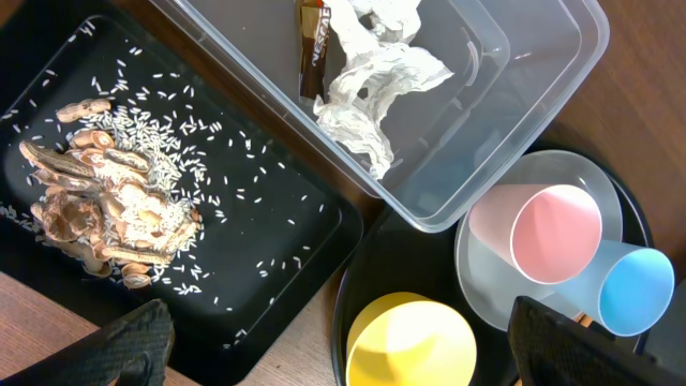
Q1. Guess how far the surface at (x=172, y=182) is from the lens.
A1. ~28.1 cm

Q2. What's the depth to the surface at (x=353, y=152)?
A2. ~28.8 cm

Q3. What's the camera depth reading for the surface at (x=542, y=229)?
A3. ~27.6 cm

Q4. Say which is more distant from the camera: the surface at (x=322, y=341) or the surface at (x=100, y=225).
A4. the surface at (x=322, y=341)

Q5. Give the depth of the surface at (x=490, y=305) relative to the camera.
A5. ~36.0 cm

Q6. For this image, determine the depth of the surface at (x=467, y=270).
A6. ~34.8 cm

